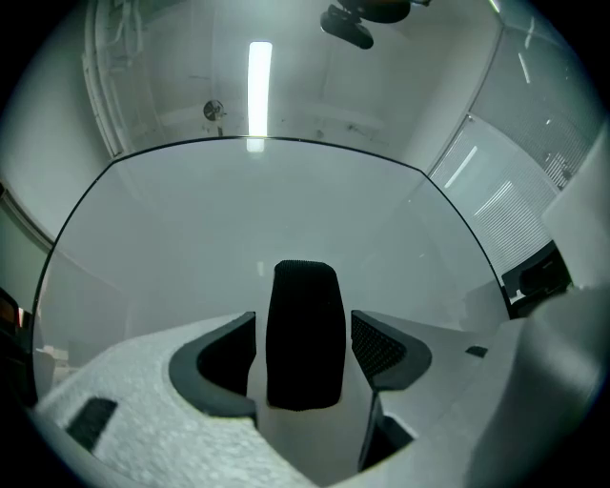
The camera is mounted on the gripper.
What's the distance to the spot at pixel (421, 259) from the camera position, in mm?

About 190 millimeters

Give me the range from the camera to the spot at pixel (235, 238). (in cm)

About 14.8 centimeters

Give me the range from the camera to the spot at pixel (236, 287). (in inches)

About 4.8 inches

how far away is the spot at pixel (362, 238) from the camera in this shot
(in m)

About 0.185 meters

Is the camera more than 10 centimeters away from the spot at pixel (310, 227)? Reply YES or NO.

YES

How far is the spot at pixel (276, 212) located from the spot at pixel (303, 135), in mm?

About 2186 millimeters

